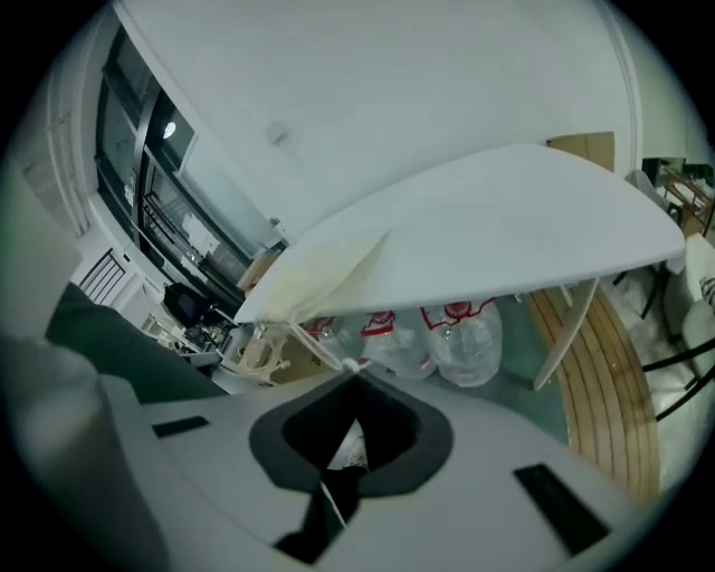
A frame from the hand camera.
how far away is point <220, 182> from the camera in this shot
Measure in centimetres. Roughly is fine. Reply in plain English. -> Roughly 109 centimeters from the viewpoint.
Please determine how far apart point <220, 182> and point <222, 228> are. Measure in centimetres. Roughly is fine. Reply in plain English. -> Best guess: 51 centimeters.
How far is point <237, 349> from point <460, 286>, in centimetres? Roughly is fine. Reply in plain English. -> It comes to 142 centimeters.
